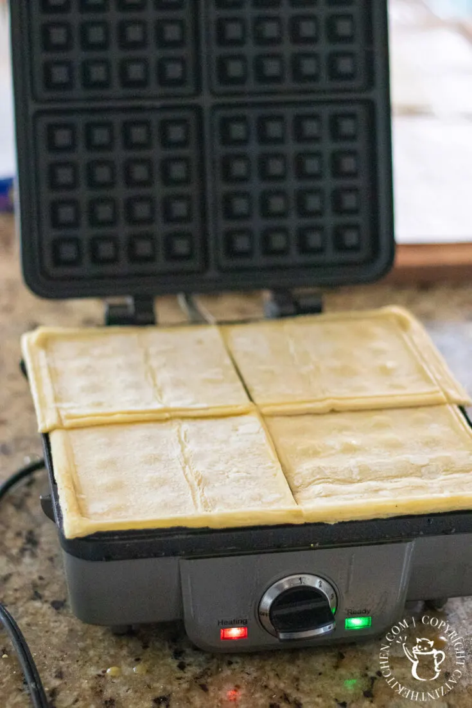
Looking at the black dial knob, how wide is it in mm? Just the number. 39
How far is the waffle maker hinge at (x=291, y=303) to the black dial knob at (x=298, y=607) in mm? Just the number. 278
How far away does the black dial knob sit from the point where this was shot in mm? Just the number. 681
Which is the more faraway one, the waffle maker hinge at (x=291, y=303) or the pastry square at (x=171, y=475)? waffle maker hinge
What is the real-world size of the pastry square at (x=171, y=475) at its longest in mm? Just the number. 118
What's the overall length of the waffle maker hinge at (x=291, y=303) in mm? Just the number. 39
